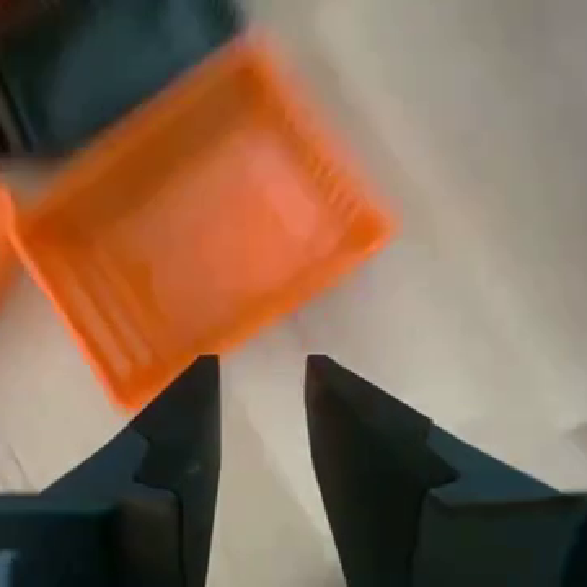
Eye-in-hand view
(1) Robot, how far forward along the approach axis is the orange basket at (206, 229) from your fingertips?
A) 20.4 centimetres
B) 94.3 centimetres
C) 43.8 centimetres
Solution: A
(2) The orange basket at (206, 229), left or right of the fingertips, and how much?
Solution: 1.7 centimetres to the left
